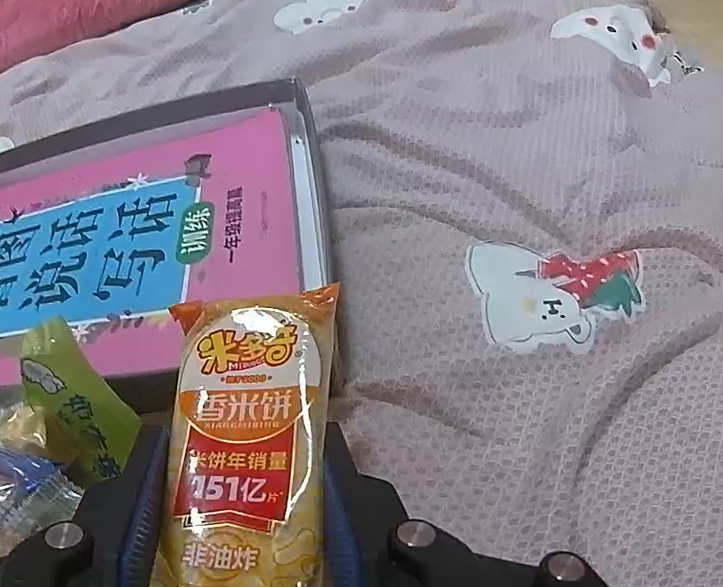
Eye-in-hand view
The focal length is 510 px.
Depth estimate for the yellow rice-cracker pack seen at (x=248, y=473), please. Round it. Reply in plain English.

Its depth is about 0.10 m.

Need depth of the bed seen at (x=580, y=391) from the camera. Round it. Reply in plain English.

It's 0.18 m away.

distance from camera to pixel (x=87, y=134)? Round it. Reply in plain English.

Roughly 0.32 m.

Which would the camera see as farther away: pixel (x=261, y=276) or pixel (x=489, y=71)? Reply in plain English.

Pixel (x=489, y=71) is more distant.

Measure the bed seen at (x=580, y=391) to the yellow rice-cracker pack seen at (x=248, y=473), straight line. Round it. Reply in plain English.

About 0.13 m apart.

i need the depth for pixel (x=578, y=166)
Round it. Reply in plain English.

Approximately 0.27 m.

How far from the camera would you say pixel (x=482, y=177) is? Round it. Reply in plain English.

Estimated at 0.27 m.

What's the as-the-crow-flies distance from pixel (x=261, y=276) to pixel (x=482, y=177)? Round it. Reply in plain English.

Somewhere around 0.13 m.

